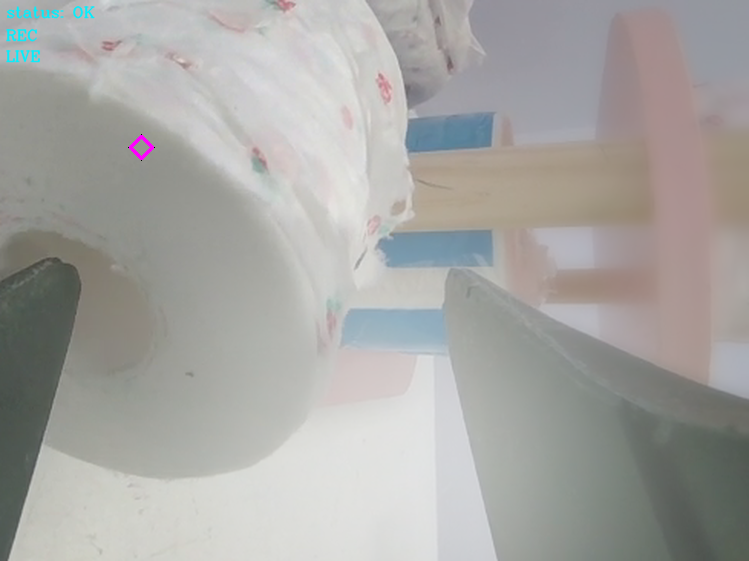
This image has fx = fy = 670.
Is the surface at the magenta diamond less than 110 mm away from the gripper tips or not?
Yes

